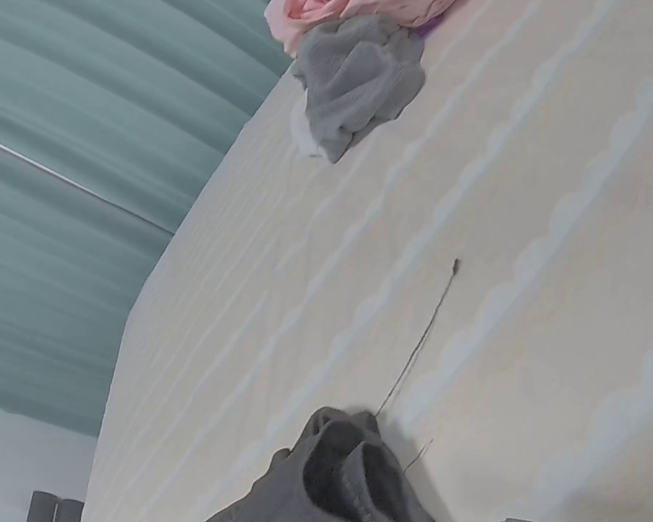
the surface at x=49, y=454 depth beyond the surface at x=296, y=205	1345 millimetres
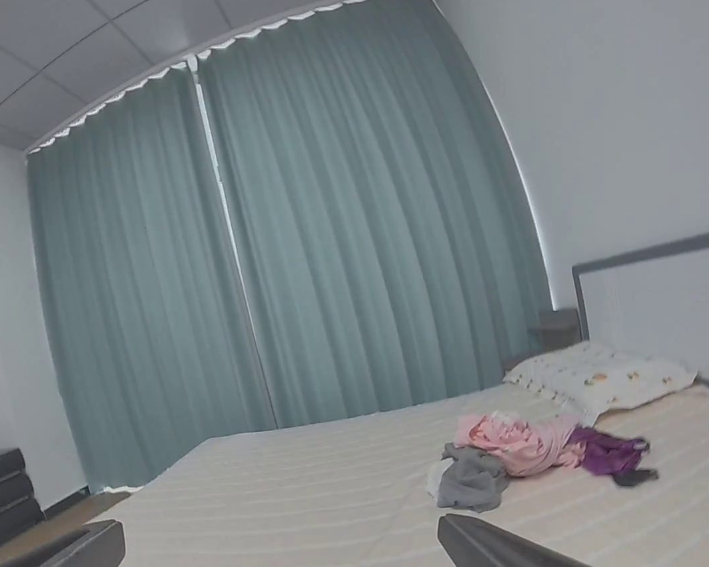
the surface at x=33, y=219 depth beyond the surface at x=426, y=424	787 millimetres
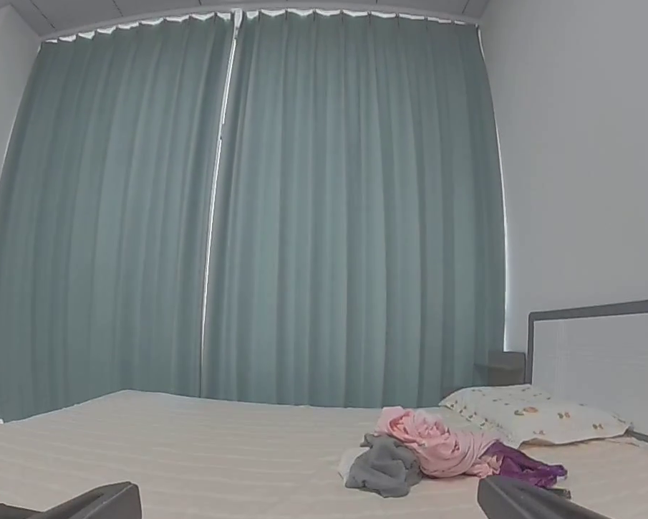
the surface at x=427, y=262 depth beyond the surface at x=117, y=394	552 millimetres
